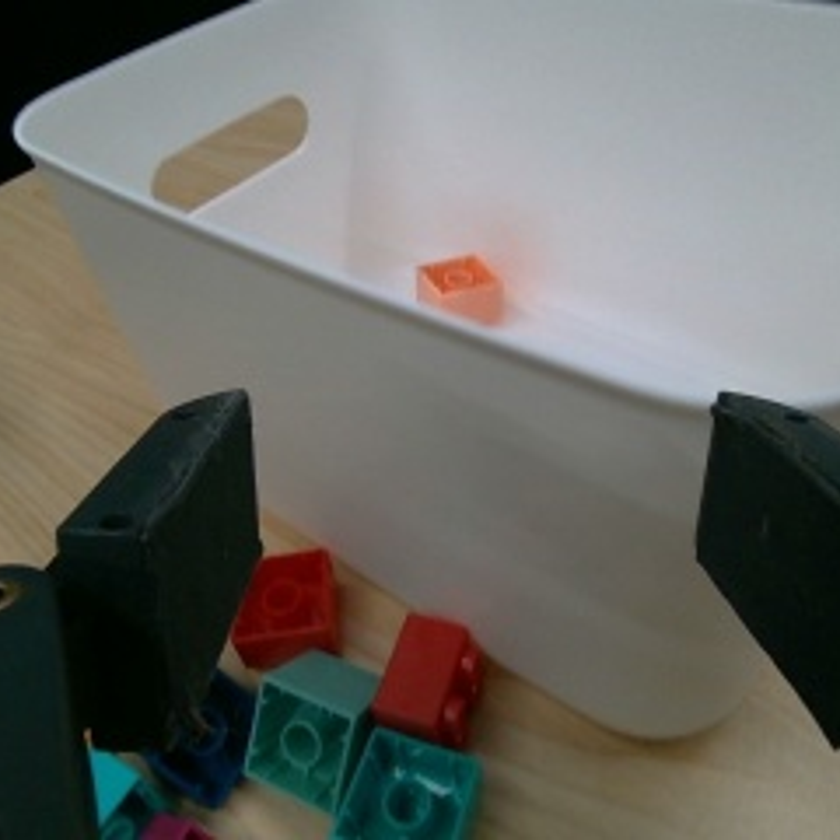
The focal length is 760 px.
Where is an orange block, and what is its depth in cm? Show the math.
Pixel: (460, 285)
Opposite edges: (418, 270), (501, 297)
Size in pixels = √((501 - 418)² + (297 - 270)²) = 87 px
True size ≈ 4.2 cm
Depth = focal length × true size / size in pixels = 760 × 4.2 / 87 = 36.7 cm
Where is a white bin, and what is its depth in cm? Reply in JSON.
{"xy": [733, 173], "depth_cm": 27.1}
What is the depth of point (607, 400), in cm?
12.6
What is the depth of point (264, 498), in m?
0.277
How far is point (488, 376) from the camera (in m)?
0.140
